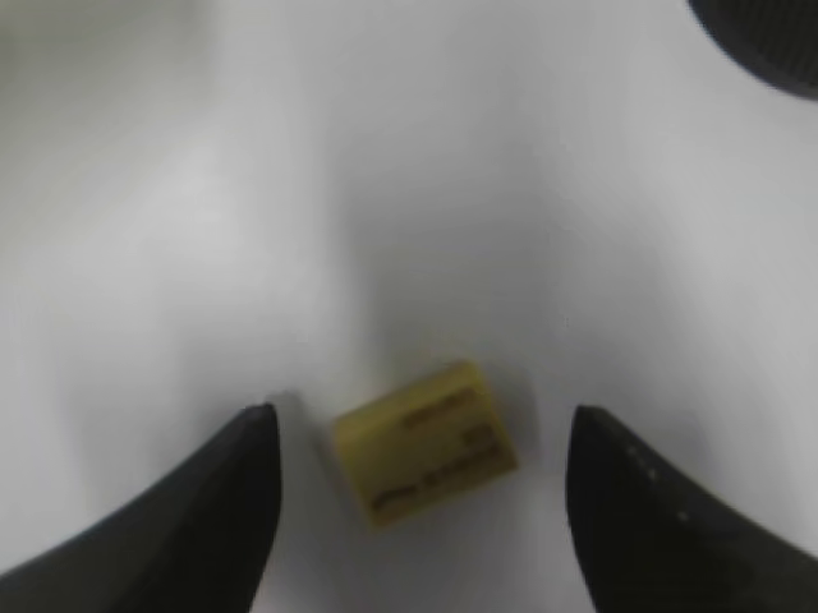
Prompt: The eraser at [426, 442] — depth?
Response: 12.3 cm

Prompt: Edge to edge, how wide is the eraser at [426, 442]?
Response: 3.2 cm

